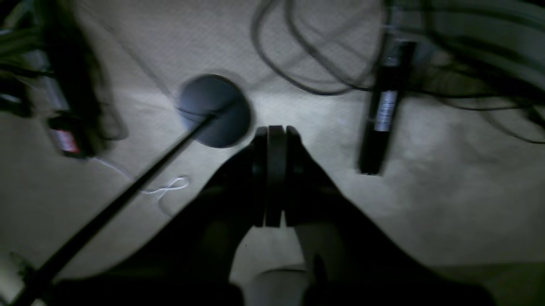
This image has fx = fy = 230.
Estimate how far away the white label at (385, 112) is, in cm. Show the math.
True size ~ 11.4 cm
Edge pixels: (381, 131), (390, 91)
Size in the image = sqrt((390 - 381)**2 + (131 - 91)**2) = 41 px
Distance = focal length * true size / size in the image = 230 * 11.4 / 41 = 64.0 cm
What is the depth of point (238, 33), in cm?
62.4
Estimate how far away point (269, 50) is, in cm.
63.1
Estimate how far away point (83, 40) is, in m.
0.73
